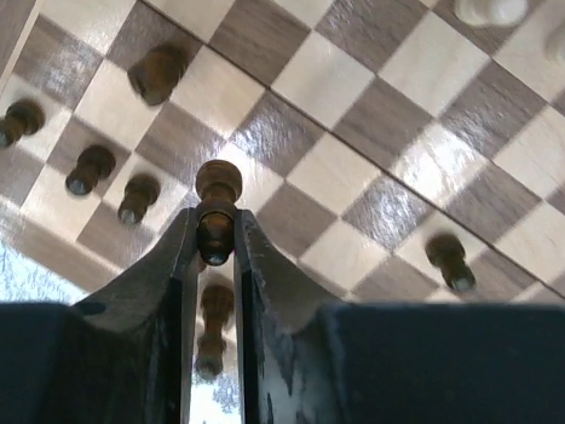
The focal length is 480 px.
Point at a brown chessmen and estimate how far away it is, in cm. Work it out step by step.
Pixel: (24, 116)
Edges: (5, 114), (25, 135)
Apparent size = √((25 − 5)² + (135 − 114)²) = 29 px
Real size ≈ 1.1 cm
Depth = focal length × real size / apparent size = 480 × 1.1 / 29 = 18.2 cm
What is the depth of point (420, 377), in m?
0.030
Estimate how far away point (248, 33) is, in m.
0.184
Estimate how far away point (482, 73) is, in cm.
18.1
